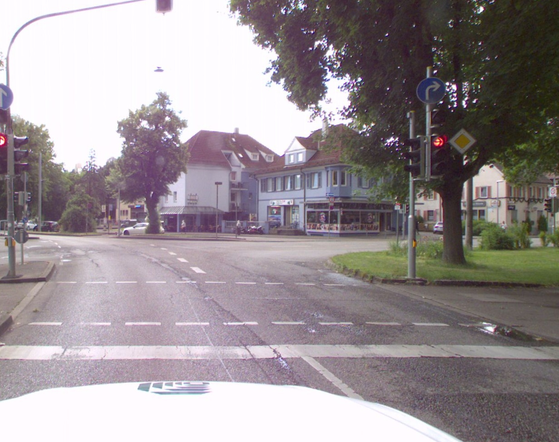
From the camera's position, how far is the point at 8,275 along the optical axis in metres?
9.25

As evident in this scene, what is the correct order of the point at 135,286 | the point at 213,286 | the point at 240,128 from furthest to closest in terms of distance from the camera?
the point at 240,128, the point at 213,286, the point at 135,286

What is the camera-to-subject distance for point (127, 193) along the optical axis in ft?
122

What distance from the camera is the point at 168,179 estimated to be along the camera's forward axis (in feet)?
123

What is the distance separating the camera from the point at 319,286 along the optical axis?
1052 centimetres

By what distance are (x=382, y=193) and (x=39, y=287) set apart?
11.9m

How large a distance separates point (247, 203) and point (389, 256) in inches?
1661

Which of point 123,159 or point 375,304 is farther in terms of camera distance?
point 123,159

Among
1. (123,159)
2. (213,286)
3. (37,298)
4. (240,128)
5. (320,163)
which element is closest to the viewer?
(37,298)

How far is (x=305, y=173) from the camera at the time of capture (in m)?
49.4

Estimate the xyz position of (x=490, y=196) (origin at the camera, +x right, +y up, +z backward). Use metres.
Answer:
(23.20, 2.85, -58.99)

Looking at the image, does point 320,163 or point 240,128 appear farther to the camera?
point 240,128

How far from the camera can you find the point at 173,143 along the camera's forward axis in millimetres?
33481

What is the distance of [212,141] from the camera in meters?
62.1

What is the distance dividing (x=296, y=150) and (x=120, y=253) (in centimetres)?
3573

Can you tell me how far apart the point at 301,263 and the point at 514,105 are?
299 inches

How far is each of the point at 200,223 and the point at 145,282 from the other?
47456mm

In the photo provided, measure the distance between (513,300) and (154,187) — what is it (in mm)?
30337

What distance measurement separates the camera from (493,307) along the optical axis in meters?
8.79

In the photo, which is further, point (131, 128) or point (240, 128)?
point (240, 128)

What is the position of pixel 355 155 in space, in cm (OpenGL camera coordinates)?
(231, 215, -1574)

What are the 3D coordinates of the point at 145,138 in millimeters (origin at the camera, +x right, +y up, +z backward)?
(-10146, 6130, -31909)

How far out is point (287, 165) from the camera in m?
52.0
